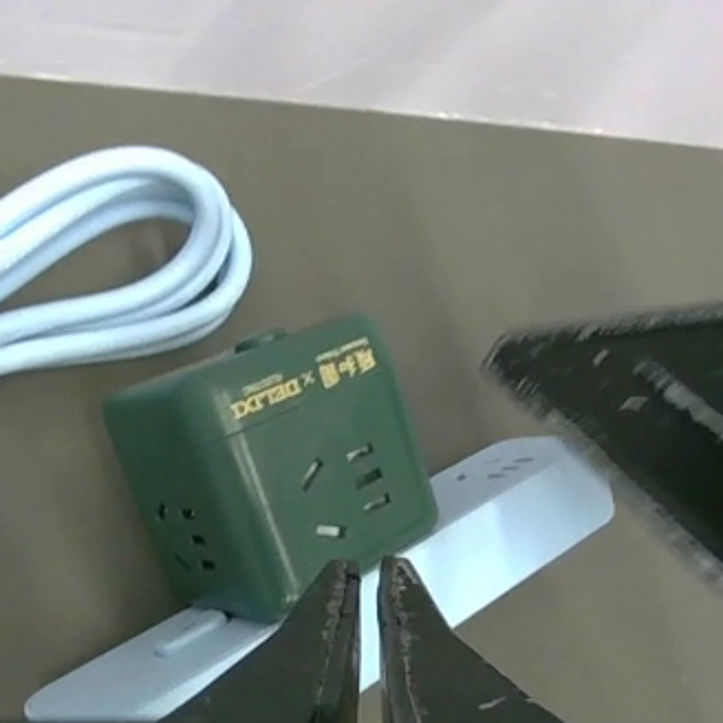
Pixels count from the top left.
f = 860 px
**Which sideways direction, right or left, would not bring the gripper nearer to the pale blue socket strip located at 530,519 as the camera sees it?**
left

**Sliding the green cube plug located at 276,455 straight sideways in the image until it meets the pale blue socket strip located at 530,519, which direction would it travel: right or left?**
right

